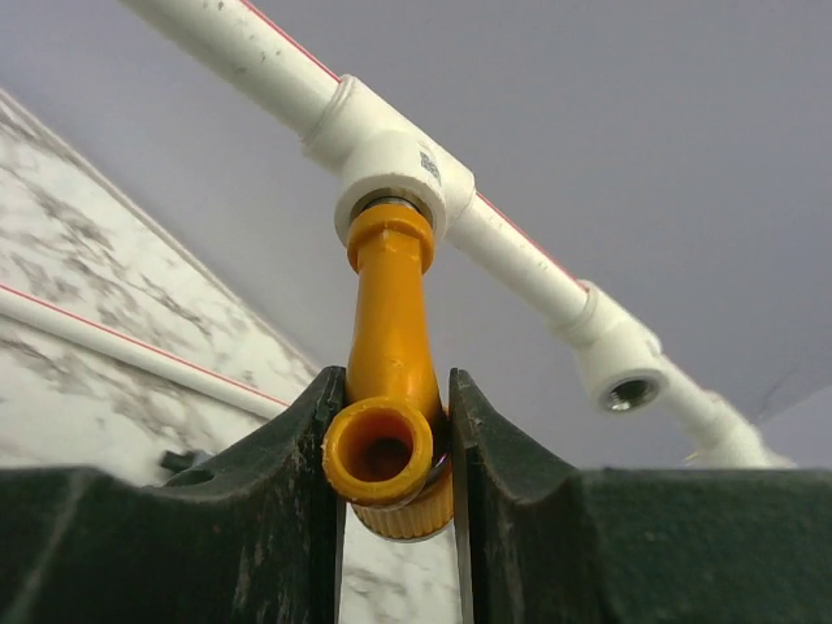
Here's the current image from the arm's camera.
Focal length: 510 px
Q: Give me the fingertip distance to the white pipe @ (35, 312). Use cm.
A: 44.4 centimeters
